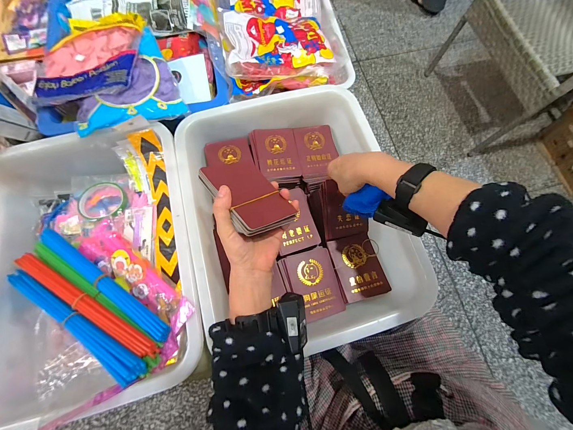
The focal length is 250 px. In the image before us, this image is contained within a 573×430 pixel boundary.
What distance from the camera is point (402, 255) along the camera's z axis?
433 mm

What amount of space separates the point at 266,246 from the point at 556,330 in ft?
0.92

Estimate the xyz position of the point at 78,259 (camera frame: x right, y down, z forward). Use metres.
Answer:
(-0.366, 0.079, 0.443)

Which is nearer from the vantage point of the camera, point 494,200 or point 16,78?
point 494,200

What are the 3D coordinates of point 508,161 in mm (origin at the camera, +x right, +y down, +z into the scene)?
(1049, -253, 1190)

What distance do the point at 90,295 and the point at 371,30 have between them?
1.75 m

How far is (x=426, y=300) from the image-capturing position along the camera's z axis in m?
0.38

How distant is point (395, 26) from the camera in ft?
4.73

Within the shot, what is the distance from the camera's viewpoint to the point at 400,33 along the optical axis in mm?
1424

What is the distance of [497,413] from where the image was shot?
0.38m

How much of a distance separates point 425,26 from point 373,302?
1.70 metres

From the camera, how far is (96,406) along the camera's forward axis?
1.067ft

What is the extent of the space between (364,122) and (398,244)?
235 mm

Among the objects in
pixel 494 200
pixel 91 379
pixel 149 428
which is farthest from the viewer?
pixel 149 428

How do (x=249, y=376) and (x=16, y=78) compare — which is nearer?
(x=249, y=376)

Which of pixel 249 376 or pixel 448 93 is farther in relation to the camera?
pixel 448 93

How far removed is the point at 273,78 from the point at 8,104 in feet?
1.51

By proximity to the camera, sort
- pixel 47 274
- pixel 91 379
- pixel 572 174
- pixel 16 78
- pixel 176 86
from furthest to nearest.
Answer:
pixel 572 174 > pixel 16 78 > pixel 176 86 > pixel 47 274 > pixel 91 379

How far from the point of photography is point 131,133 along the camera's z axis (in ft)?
1.53

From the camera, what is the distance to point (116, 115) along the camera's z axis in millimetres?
449

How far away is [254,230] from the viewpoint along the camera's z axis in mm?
297

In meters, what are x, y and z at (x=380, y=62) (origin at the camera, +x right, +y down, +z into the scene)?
(0.511, -0.822, 1.361)

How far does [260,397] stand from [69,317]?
12.55 inches
